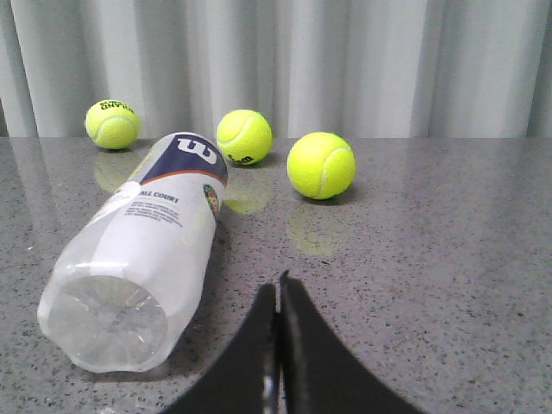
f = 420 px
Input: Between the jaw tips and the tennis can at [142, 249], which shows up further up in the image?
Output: the tennis can at [142, 249]
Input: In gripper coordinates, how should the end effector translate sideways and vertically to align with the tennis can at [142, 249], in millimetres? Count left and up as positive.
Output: [66, -24]
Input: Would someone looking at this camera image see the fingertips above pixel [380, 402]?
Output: yes
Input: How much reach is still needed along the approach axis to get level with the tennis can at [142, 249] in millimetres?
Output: 83
